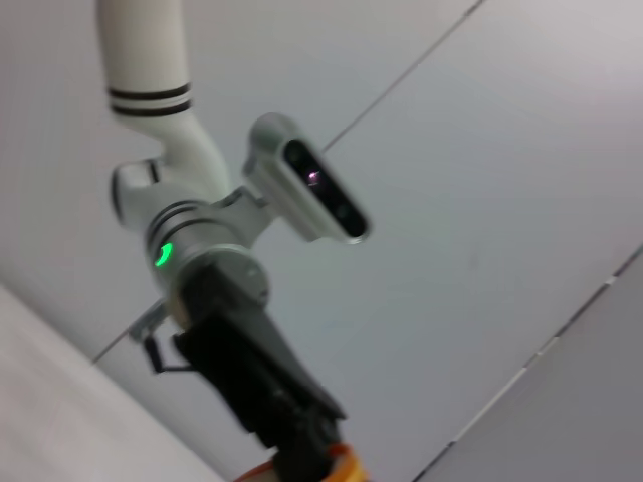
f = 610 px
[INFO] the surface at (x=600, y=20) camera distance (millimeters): 852
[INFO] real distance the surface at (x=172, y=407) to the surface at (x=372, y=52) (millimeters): 520
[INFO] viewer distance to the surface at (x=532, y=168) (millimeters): 856
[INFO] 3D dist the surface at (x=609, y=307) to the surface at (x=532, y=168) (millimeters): 228
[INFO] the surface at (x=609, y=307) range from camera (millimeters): 872
